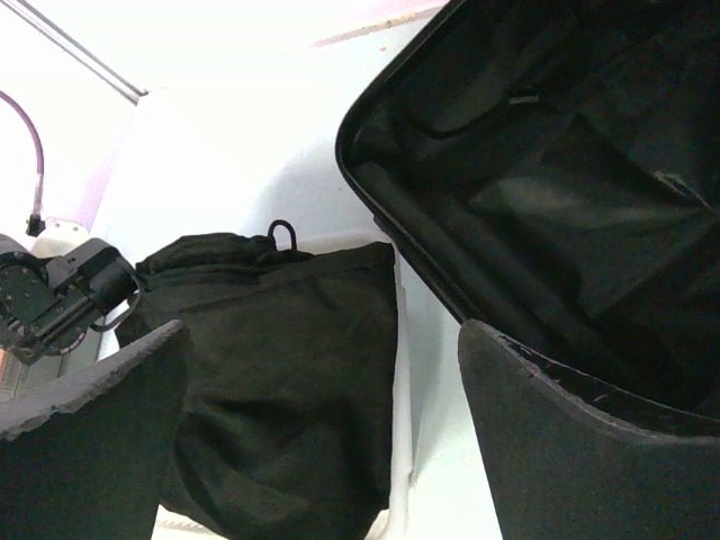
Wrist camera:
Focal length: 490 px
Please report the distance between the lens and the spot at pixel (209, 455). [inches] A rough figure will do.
16 in
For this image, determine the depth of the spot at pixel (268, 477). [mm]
360 mm
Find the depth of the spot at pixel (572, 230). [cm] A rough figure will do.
42 cm
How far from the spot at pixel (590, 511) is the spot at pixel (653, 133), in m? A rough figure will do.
0.43 m
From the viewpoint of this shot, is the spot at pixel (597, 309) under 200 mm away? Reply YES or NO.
NO
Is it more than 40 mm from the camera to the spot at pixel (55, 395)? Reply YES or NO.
YES
